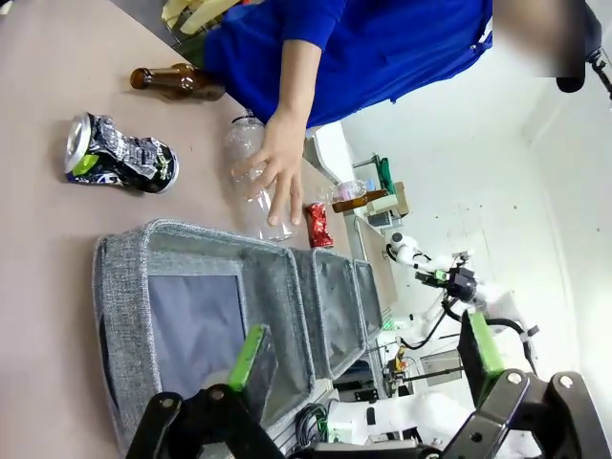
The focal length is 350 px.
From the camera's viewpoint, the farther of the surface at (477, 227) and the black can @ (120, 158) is the surface at (477, 227).
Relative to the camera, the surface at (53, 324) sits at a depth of 0.221 metres.
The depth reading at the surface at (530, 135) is 3.052 metres.
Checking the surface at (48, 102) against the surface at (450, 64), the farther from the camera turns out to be the surface at (450, 64).
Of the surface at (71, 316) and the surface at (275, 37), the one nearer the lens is the surface at (71, 316).
